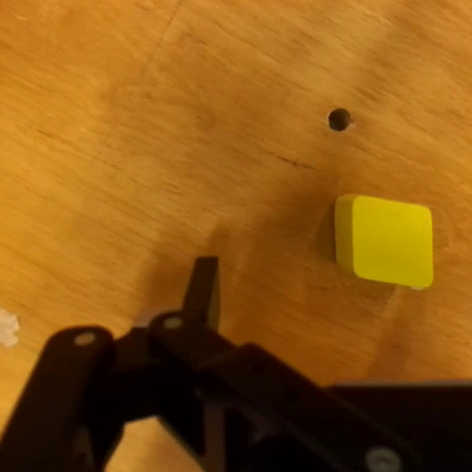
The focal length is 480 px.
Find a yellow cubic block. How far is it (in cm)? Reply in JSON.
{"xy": [382, 227], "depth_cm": 17.5}
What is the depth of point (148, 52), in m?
0.198
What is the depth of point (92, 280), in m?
0.197
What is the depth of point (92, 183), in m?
0.197
